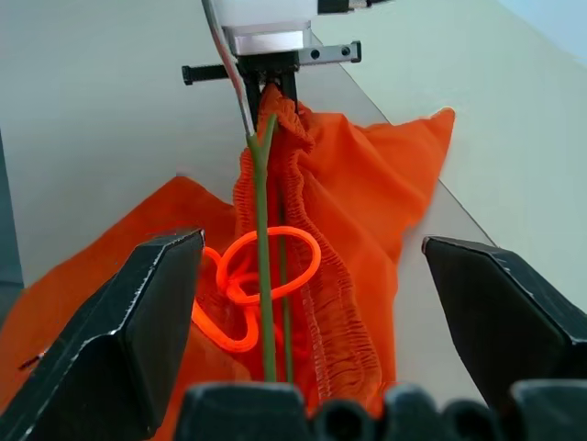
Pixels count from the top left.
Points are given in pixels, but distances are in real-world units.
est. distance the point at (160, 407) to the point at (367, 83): 40.9 centimetres.
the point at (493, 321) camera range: 7.1 centimetres.
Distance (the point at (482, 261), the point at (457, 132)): 34.6 centimetres.
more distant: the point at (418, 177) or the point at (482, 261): The point at (418, 177).
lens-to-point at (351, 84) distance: 41.2 centimetres.
